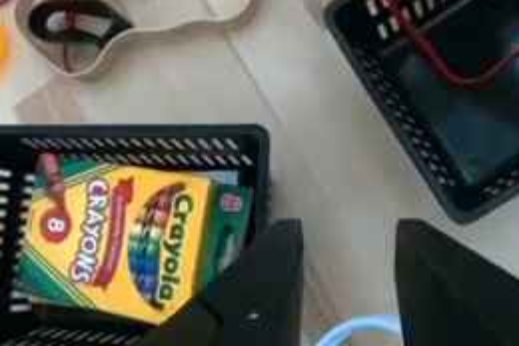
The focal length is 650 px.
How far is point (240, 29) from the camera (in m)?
0.358
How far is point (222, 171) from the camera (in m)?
0.329
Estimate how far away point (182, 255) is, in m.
0.304
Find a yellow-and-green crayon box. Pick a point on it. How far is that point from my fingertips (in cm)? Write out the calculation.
Where the fingertips would meet: at (351, 243), depth ≈ 10.9 cm
Yellow-and-green crayon box: at (134, 229), depth ≈ 31.3 cm
Forward = object depth - fingertip depth = 31.3 - 10.9 = 20.4 cm
Right of the fingertips ≈ -8.5 cm
Down from the fingertips ≈ 2.8 cm
Total distance = √(forward² + right² + down²) = √(20.4² + (-8.5)² + 2.8²) = 22.3 cm
